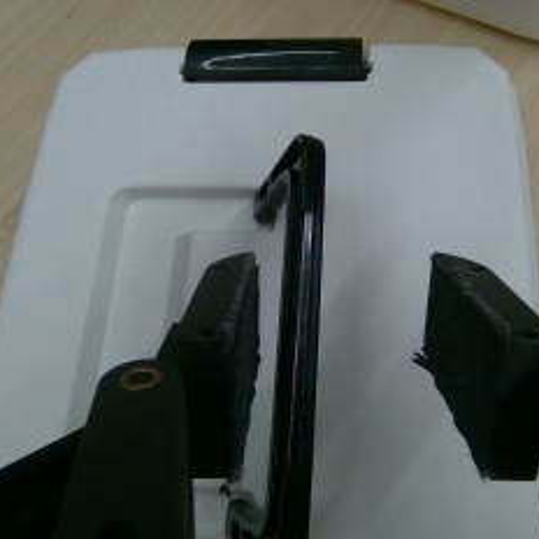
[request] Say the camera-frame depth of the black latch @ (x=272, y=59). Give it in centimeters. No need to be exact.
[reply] Roughly 18 centimeters
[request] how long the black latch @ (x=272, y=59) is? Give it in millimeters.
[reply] Roughly 68 millimeters
